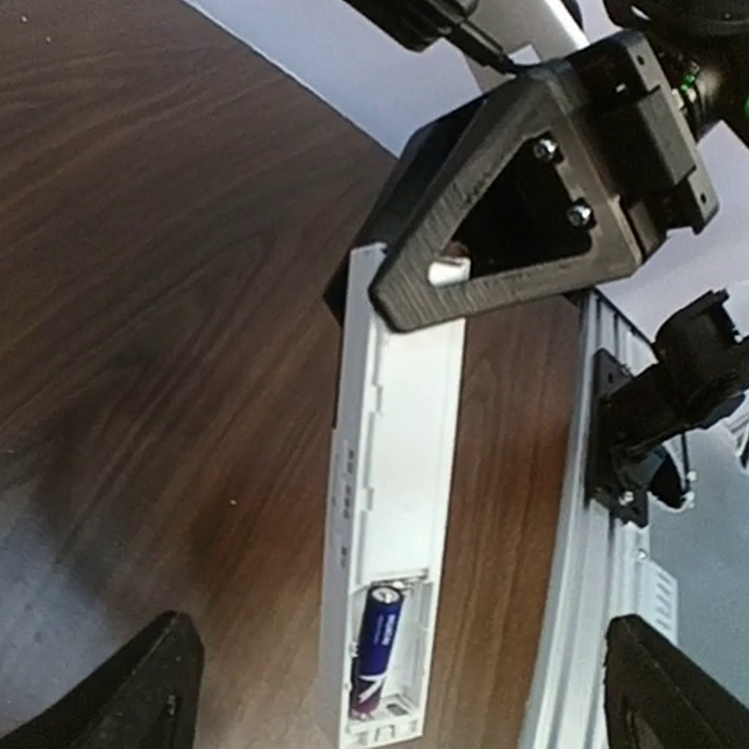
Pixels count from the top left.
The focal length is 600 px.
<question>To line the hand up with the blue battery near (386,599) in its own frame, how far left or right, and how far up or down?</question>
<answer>Go 0.2 inches to the left and 1.6 inches down.</answer>
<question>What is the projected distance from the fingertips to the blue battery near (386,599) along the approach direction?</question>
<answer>The blue battery: 1.8 inches.</answer>
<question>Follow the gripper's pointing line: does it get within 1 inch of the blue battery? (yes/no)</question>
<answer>No</answer>
